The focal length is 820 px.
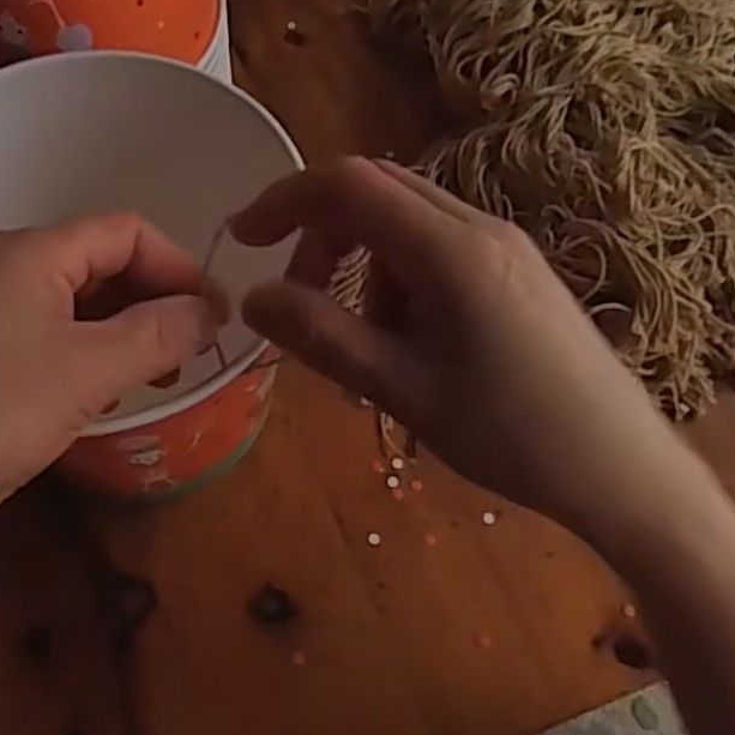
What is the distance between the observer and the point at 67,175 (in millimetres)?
354

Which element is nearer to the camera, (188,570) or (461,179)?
(188,570)

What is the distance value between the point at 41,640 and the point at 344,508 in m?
0.147

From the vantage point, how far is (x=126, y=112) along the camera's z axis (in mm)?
359

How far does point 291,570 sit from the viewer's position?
372 mm

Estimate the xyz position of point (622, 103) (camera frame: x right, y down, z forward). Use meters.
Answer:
(0.129, -0.135, 0.428)

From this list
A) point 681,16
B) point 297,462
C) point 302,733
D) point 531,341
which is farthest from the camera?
point 681,16

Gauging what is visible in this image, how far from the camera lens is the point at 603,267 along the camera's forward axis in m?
0.381

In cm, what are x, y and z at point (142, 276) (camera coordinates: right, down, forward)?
(-7.0, -2.8, 25.0)

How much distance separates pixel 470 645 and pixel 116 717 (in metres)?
0.155

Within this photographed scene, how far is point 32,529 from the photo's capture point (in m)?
0.367

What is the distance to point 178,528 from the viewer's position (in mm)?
375

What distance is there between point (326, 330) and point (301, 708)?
0.643 ft

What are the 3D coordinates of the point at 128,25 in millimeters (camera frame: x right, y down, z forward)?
(-108, -155, 364)

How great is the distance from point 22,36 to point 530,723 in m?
0.368

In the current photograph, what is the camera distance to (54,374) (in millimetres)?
203

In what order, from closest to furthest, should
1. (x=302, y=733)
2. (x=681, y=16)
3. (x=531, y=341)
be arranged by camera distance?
(x=531, y=341) < (x=302, y=733) < (x=681, y=16)

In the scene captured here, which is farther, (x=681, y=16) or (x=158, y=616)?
(x=681, y=16)

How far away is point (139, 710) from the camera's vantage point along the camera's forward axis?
34.2 centimetres

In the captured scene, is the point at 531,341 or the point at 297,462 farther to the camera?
the point at 297,462

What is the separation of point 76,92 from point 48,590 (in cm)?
21.9

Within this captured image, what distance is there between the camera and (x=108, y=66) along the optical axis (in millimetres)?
346

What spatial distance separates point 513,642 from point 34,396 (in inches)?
9.79
